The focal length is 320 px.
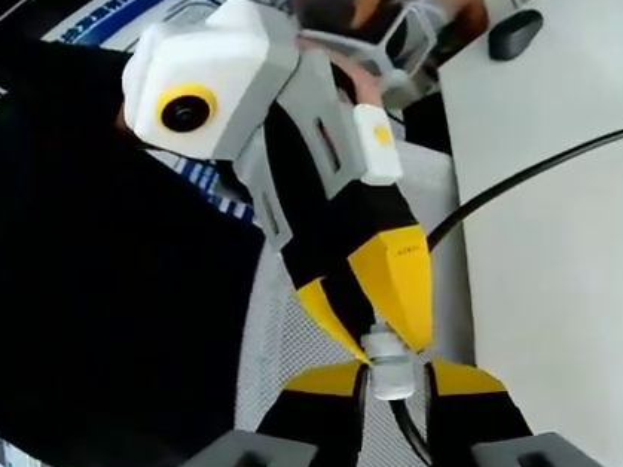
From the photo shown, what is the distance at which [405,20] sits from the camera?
1.076 meters

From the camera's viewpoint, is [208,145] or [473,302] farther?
[473,302]

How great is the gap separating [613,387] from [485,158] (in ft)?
0.836

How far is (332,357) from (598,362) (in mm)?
206

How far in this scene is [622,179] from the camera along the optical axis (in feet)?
0.465

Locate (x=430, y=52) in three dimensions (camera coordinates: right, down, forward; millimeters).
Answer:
(500, -817, 1173)

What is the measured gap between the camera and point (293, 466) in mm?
49

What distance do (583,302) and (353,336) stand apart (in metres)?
0.162

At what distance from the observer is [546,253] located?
0.190 meters

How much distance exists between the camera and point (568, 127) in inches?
7.82

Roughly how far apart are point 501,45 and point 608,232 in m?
0.278

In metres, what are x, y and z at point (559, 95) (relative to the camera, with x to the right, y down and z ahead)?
(0.236, -0.135, 0.214)

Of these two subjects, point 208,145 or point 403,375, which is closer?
point 403,375

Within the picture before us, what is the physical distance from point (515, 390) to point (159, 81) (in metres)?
0.275

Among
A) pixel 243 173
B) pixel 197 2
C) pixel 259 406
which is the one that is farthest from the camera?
pixel 197 2

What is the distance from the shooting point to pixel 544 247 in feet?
0.632

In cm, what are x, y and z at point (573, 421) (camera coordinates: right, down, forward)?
(15.4, 12.8, 12.1)

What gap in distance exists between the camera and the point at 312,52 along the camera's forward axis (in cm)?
11.8

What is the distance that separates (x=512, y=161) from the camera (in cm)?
25.0

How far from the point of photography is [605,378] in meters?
0.114

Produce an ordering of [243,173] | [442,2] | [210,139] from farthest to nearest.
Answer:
1. [442,2]
2. [243,173]
3. [210,139]

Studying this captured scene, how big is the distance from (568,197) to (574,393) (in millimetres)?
152

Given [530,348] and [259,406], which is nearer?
[530,348]
